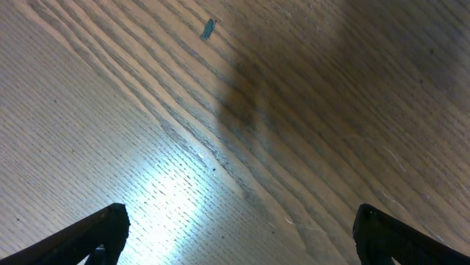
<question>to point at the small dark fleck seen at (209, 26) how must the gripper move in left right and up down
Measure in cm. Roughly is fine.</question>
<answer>left: 2cm / up: 7cm</answer>
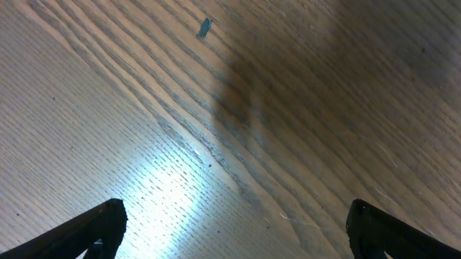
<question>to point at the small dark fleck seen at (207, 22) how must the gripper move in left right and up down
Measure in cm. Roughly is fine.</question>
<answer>left: 2cm / up: 7cm</answer>
